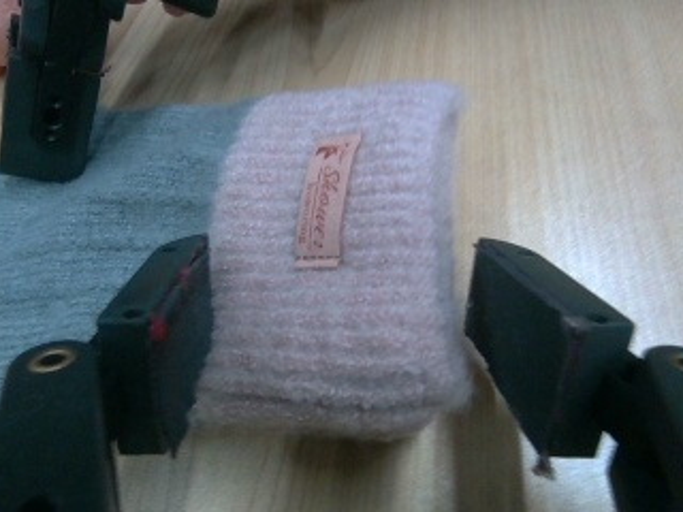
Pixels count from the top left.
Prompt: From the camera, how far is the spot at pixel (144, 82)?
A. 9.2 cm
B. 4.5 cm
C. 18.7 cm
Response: C. 18.7 cm

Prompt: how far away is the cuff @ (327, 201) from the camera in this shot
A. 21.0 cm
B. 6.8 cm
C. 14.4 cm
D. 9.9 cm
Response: D. 9.9 cm

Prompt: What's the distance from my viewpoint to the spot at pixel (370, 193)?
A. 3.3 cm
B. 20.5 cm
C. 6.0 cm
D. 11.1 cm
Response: D. 11.1 cm

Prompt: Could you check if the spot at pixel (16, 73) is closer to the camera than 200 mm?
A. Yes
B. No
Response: A. Yes

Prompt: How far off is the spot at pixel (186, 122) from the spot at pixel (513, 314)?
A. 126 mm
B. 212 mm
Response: A. 126 mm

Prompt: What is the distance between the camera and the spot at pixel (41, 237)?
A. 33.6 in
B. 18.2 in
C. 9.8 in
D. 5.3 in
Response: D. 5.3 in

